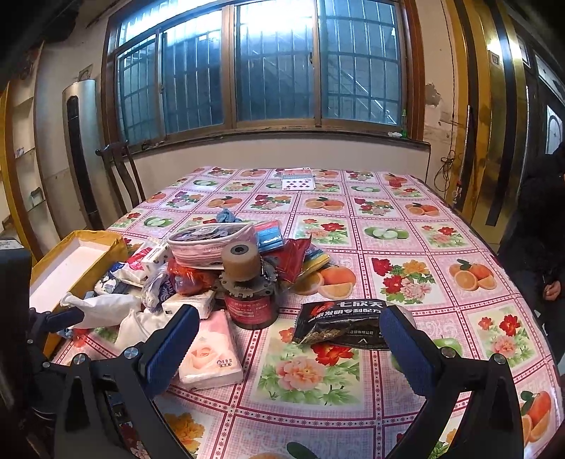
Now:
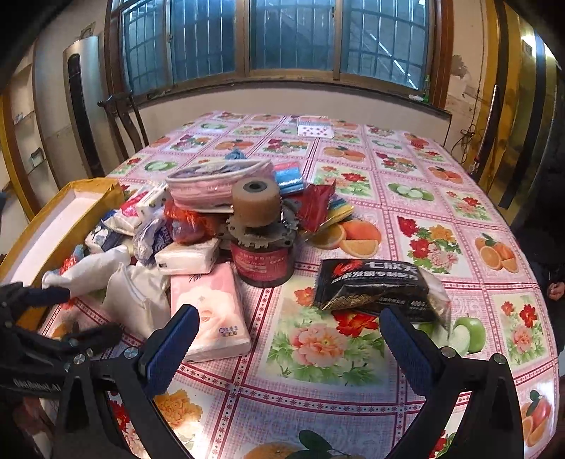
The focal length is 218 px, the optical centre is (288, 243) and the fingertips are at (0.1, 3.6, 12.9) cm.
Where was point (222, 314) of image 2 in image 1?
[219, 350]
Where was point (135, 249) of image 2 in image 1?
[144, 298]
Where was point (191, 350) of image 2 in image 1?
[194, 377]
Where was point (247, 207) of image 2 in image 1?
[233, 267]
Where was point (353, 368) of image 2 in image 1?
[331, 390]
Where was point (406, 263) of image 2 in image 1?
[375, 299]
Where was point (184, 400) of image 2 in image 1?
[189, 420]
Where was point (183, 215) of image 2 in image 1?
[184, 271]
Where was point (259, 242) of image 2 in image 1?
[246, 292]
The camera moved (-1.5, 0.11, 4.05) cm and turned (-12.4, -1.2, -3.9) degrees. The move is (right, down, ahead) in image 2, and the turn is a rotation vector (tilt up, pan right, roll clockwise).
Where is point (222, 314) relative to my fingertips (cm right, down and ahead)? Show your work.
Same point in image 1: (219, 350)
Lens distortion: too large to triangulate
Depth ~ 14.4 cm
Right of the camera ~ -4.7 cm
Down from the camera ~ 5.0 cm
From the fingertips = (right, down, depth) - fingertips = (-4.7, 5.0, 14.4) - (0.1, 3.6, 12.9) = (-4.8, 1.4, 1.5) cm
Is that point where the fingertips would close? maybe
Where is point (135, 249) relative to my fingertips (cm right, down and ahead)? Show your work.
Same point in image 1: (144, 298)
Lens distortion: too large to triangulate
Depth ~ 16.6 cm
Right of the camera ~ -14.1 cm
Down from the camera ~ 0.6 cm
From the fingertips = (right, down, depth) - fingertips = (-14.1, 0.6, 16.6) - (0.1, 3.6, 12.9) = (-14.2, -3.0, 3.7) cm
Is that point where the fingertips would close? no
